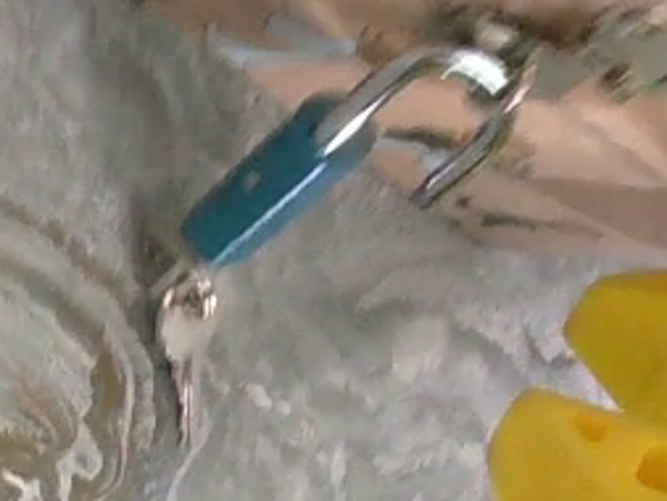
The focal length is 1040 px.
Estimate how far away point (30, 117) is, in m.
0.140
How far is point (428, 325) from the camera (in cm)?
23.6
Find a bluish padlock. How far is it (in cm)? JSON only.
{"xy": [288, 175], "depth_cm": 14.3}
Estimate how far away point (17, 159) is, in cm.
13.9
